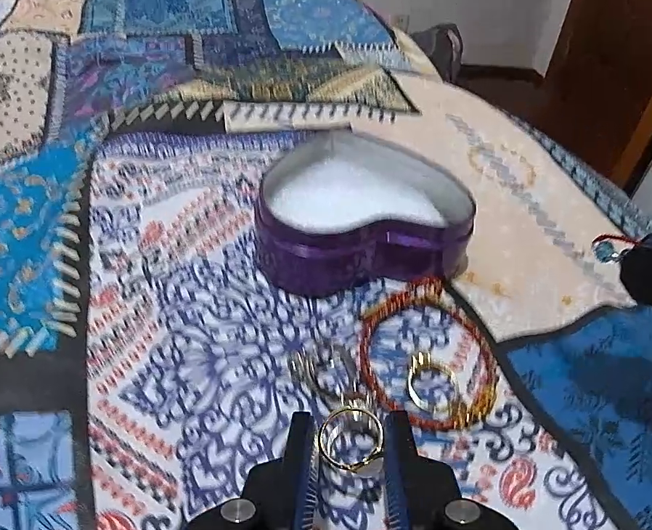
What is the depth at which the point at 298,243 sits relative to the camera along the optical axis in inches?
6.92

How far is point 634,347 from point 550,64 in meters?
2.244

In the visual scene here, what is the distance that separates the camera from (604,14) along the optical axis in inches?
57.48

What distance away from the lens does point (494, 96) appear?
1850mm

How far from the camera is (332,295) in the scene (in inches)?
7.70

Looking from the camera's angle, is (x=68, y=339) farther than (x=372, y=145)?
No

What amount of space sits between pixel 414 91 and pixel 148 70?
0.324 m

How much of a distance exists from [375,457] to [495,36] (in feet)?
7.113

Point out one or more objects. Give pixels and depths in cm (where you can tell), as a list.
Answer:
- gold ring (348, 446)
- red-and-gold bracelet (428, 353)
- purple heart-shaped box (364, 230): 18.0 cm

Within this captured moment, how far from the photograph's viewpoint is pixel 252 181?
0.826ft

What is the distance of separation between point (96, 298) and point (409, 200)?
0.157m

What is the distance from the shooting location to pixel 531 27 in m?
1.807

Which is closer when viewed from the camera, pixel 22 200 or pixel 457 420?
pixel 457 420

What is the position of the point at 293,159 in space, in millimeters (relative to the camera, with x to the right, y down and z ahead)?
(-17, -54, 222)

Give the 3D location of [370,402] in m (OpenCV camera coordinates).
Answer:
(0.016, 0.050, 0.156)

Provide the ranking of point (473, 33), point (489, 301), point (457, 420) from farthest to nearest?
point (473, 33), point (489, 301), point (457, 420)

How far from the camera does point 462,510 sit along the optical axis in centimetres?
7.1

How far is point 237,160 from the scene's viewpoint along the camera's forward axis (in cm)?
26.2
